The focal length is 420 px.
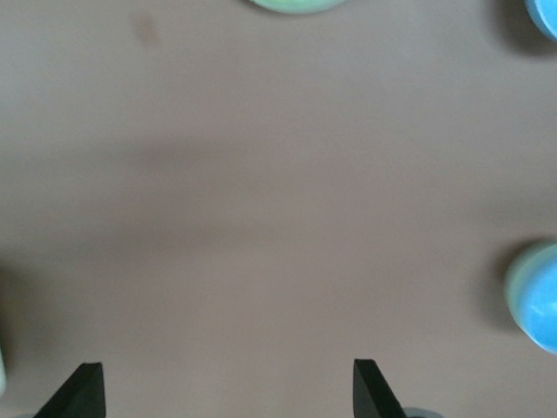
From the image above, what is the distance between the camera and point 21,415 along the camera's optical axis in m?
0.623

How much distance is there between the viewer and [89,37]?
46.3cm

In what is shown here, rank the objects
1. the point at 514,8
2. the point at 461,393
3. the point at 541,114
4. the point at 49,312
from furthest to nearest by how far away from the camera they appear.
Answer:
the point at 461,393 → the point at 49,312 → the point at 541,114 → the point at 514,8

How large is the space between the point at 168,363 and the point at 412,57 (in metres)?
0.509

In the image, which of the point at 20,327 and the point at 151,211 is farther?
the point at 20,327

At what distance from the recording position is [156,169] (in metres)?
0.509

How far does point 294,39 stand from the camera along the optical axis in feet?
1.530

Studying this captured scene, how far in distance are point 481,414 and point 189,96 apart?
59.8cm

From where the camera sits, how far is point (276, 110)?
1.606 ft

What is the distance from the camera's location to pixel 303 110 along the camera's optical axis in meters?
0.490

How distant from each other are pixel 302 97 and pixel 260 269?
8.80 inches

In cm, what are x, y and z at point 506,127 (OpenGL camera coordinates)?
(26.3, 9.4, -49.6)

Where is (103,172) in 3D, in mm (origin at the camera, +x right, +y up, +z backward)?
(-216, 46, -509)

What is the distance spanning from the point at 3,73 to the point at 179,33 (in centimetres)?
21.5

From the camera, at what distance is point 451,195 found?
1.706ft

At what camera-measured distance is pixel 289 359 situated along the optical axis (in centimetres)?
59.1

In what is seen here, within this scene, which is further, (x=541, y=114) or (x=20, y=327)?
(x=20, y=327)

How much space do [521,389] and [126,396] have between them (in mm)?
569

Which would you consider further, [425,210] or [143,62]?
[425,210]

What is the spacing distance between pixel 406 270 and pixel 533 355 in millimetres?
223

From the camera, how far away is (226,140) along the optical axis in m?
0.500

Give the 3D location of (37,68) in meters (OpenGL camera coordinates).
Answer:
(-0.280, 0.163, -0.473)

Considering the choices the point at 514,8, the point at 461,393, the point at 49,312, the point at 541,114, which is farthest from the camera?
the point at 461,393
